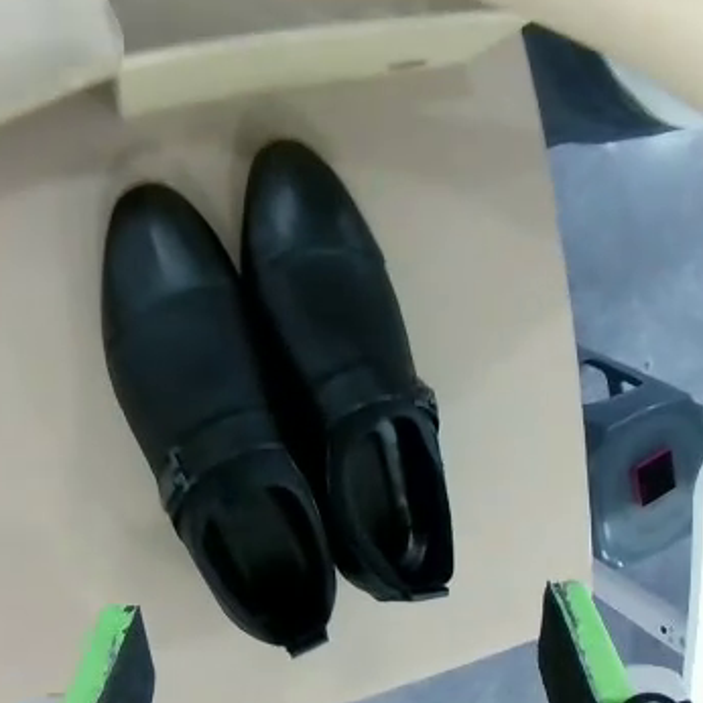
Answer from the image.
**Question:** How long is the black dress shoe at <179, 354> in actual size?
**Answer:** 10.2 inches

**Question:** Range to the black dress shoe at <179, 354>?
**Answer:** 15.0 inches

